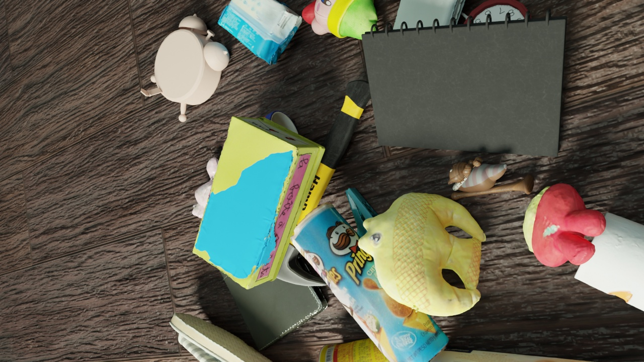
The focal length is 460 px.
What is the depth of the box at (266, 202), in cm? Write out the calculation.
Endpoints: (280, 125), (224, 273)
Actual size ≈ 22.7 cm
Apparent size = √((280 − 224)² + (273 − 125)²) = 158 px
Distance from the camera = focal length × actual size / apparent size = 460 × 22.7 / 158 = 66.1 cm
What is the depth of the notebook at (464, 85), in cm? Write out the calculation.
Endpoints: (368, 82), (562, 82)
Actual size ≈ 23.9 cm
Apparent size = 562 − 368 = 194 px
Distance from the camera = focal length × actual size / apparent size = 460 × 23.9 / 194 = 56.7 cm
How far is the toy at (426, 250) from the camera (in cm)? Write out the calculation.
Endpoints: (358, 241), (485, 241)
Actual size ≈ 15.5 cm
Apparent size = 485 − 358 = 127 px
Distance from the camera = focal length × actual size / apparent size = 460 × 15.5 / 127 = 56.1 cm
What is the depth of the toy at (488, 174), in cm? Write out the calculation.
Endpoints: (448, 182), (533, 175)
Actual size ≈ 10.7 cm
Apparent size = √((533 − 448)² + (182 − 175)²) = 85 px
Distance from the camera = focal length × actual size / apparent size = 460 × 10.7 / 85 = 57.9 cm
